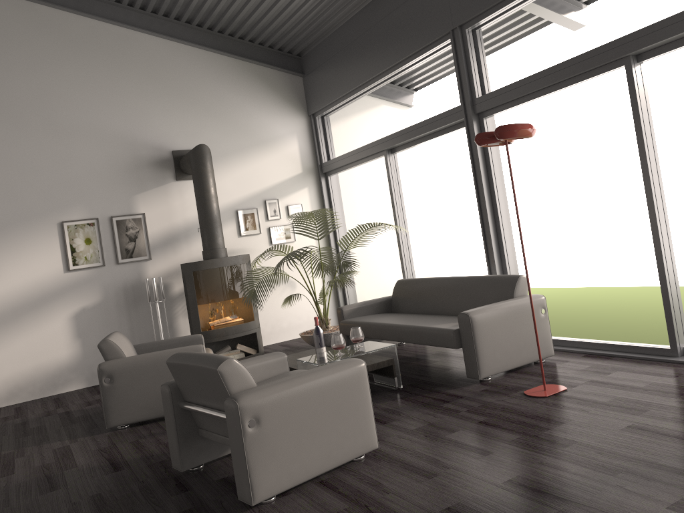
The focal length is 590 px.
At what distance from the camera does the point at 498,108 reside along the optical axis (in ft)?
17.8

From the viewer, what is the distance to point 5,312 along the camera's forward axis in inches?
254

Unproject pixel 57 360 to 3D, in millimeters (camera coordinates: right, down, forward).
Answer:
(-3207, 1427, 6663)

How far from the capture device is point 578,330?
5768 mm

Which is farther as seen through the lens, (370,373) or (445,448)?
(370,373)

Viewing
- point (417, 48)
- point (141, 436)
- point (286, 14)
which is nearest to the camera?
point (141, 436)

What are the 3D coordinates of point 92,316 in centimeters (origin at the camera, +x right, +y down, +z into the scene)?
(-290, 97, 688)

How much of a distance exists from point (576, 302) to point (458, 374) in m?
3.45

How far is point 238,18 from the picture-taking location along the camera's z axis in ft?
24.4

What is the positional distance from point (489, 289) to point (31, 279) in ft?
16.3

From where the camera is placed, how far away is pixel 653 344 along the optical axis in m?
4.80

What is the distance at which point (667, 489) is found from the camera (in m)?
2.40

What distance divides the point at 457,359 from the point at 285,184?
3.88 m

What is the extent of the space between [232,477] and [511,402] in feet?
5.96

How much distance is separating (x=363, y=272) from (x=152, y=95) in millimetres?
3760

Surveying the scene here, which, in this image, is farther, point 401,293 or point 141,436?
point 401,293

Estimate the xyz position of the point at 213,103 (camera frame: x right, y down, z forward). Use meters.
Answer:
(-1.70, -1.72, 7.82)

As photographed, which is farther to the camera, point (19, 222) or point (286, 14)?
point (286, 14)

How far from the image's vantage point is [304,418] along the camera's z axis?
9.81 feet

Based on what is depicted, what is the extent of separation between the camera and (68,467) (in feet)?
12.8

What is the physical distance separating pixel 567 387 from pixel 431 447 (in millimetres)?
1259

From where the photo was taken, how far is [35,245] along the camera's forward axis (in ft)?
21.9

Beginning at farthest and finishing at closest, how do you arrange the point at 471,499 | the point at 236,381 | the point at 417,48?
the point at 417,48, the point at 236,381, the point at 471,499
